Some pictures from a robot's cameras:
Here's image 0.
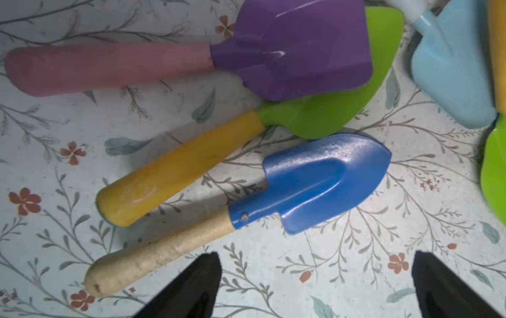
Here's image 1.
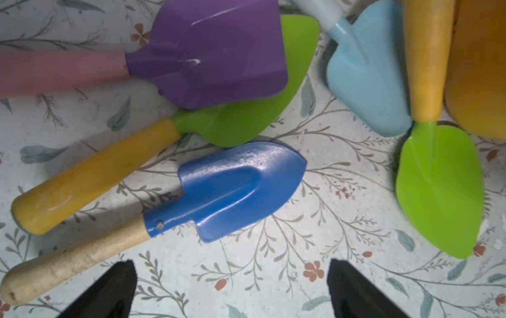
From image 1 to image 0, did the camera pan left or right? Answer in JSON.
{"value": "left"}
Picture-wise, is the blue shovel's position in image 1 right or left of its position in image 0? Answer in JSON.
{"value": "left"}
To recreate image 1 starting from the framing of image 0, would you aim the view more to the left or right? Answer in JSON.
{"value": "right"}
